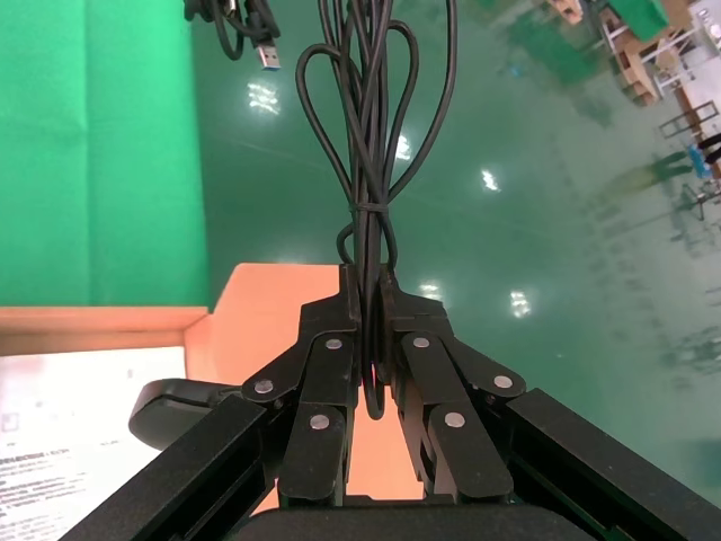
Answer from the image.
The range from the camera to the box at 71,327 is 36.7 centimetres.
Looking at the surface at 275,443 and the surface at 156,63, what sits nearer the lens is the surface at 275,443.
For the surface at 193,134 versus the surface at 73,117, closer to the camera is the surface at 73,117.
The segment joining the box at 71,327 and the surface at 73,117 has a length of 21.0 centimetres.
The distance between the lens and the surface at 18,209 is 39.1 centimetres.
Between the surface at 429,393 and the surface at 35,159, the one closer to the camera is the surface at 429,393.
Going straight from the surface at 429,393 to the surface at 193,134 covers 51.2 centimetres.
